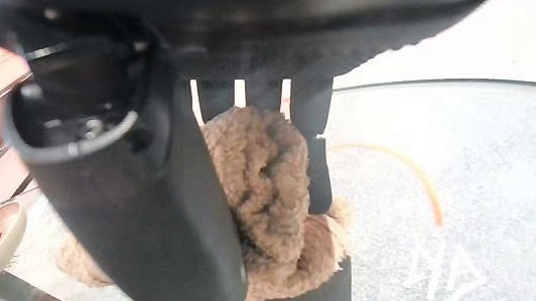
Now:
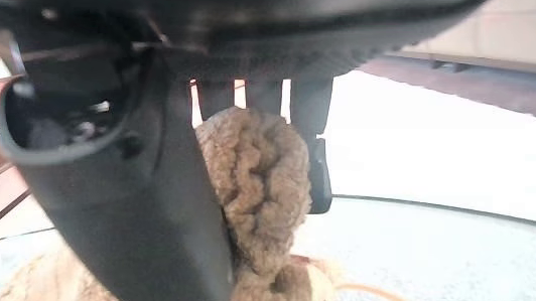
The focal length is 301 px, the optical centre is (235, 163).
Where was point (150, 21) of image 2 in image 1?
on the gripper
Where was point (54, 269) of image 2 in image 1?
hidden
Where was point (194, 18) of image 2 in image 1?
on the gripper
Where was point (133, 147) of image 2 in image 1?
on the gripper
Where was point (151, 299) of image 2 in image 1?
on the gripper
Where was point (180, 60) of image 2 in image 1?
on the gripper
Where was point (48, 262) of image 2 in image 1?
hidden
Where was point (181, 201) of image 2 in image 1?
moved
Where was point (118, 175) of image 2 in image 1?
on the gripper
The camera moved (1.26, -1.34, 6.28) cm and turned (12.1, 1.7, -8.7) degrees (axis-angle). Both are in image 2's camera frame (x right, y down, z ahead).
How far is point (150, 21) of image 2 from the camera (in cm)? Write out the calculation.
Same point in image 1: it moves with the camera, so can't triangulate
Depth ≈ 5.1 cm
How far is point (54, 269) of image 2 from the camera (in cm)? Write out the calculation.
Same point in image 1: hidden, so can't triangulate
Depth ≈ 13.9 cm
